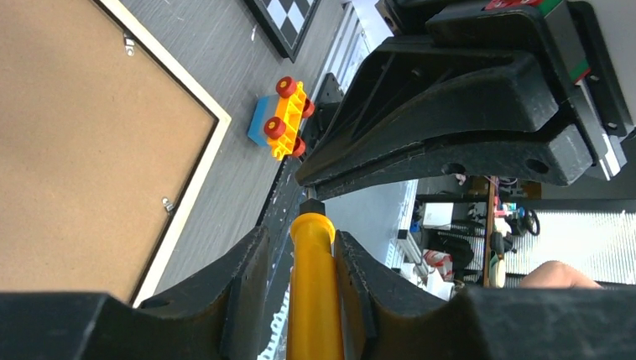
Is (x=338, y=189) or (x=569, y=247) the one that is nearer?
(x=338, y=189)

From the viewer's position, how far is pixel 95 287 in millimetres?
308

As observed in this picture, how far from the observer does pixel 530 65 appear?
103mm

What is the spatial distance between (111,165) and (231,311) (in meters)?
0.309

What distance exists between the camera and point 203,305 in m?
0.068

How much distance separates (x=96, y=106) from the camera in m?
0.317

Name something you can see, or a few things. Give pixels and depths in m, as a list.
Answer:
- screwdriver [315,305]: 0.109 m

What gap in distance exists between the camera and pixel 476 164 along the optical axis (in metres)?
0.142

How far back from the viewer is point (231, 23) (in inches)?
19.00

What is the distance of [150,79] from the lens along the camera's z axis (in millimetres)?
366

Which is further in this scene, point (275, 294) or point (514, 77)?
point (275, 294)

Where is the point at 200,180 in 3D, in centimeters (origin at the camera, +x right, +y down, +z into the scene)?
(-13.3, 0.0, 40.7)

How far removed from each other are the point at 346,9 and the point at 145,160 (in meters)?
0.599

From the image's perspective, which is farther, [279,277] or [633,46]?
[279,277]

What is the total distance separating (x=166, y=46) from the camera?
395 millimetres

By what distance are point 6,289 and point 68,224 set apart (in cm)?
6.2

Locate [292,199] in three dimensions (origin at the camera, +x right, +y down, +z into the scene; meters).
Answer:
(-0.042, 0.031, 0.587)

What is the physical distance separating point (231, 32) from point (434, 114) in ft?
1.377
